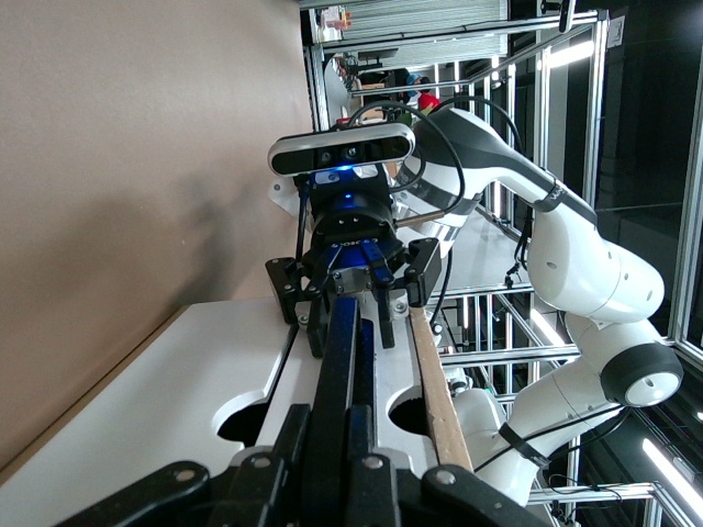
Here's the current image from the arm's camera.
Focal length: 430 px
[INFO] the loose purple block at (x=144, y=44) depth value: loose purple block not found
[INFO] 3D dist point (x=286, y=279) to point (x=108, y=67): 19.5 cm
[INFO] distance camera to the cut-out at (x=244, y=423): 22.7 cm
